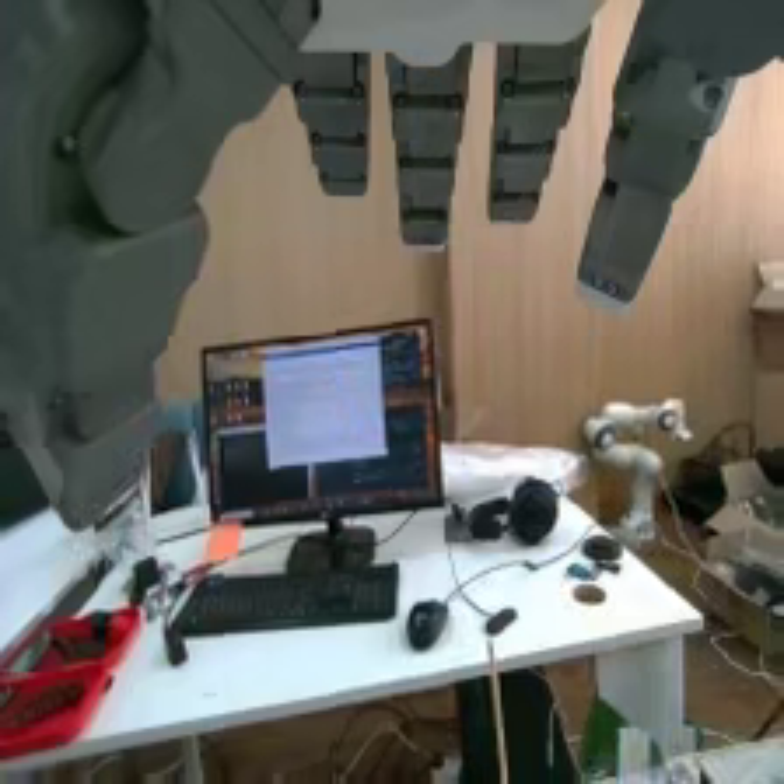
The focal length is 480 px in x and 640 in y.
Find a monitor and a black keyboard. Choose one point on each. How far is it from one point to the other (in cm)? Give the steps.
Monitor: pixel (334, 428), depth ≈ 110.2 cm
Black keyboard: pixel (215, 607), depth ≈ 96.4 cm
Offset in the image plane ≈ 34.6 cm
Depth offset = 110.2 − 96.4 = 13.8 cm
Straight-line distance = √(offset in the image plane² + depth offset²) = √(34.6² + 13.8²) = 37.3 cm
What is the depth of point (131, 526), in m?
1.125
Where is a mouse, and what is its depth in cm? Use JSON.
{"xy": [425, 617], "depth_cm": 83.1}
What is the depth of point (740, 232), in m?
2.896
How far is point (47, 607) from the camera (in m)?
1.088
